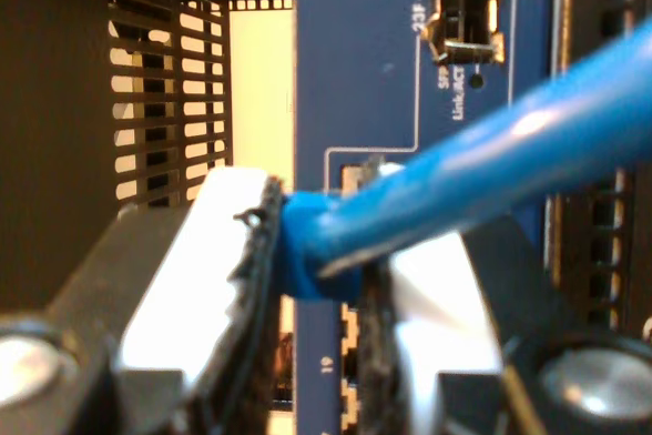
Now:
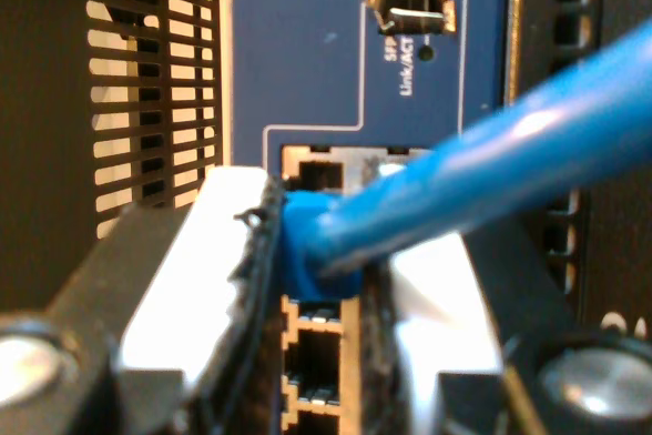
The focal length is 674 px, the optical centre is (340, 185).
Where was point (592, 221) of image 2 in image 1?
[636, 234]
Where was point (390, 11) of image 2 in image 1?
[444, 43]
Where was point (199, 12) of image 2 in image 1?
[209, 28]
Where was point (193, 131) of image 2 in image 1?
[204, 145]
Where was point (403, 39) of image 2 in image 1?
[455, 68]
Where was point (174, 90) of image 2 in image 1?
[186, 105]
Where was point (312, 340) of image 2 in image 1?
hidden
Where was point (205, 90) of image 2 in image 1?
[216, 104]
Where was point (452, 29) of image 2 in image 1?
[501, 59]
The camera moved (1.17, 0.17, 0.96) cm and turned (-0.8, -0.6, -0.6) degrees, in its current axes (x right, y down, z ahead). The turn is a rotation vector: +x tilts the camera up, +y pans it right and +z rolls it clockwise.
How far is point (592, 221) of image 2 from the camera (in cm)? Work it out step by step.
In image 1: (636, 234)
Lens distortion: small
Without the rotation = (636, 234) rotated by (0.8, 0.6, 0.6) degrees = (644, 228)
Disparity in x = 644 - 592 = 52 px
Pixels from centre = 644 - 340 = 304 px
Depth = (focal length * move right - pixels from centre * move ahead) / disparity = (674 * 1.17 - 304 * 0.96) / 52 = (788.58 - 291.84) / 52 = 496.74 / 52 = 9.6 cm
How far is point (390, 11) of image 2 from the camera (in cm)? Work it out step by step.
In image 1: (444, 43)
Lens distortion: small
Without the rotation = (444, 43) rotated by (0.8, 0.6, 0.6) degrees = (453, 34)
Disparity in x = 453 - 390 = 63 px
Pixels from centre = 453 - 340 = 113 px
Depth = (focal length * move right - pixels from centre * move ahead) / disparity = (674 * 1.17 - 113 * 0.96) / 63 = (788.58 - 108.48) / 63 = 680.1 / 63 = 10.8 cm
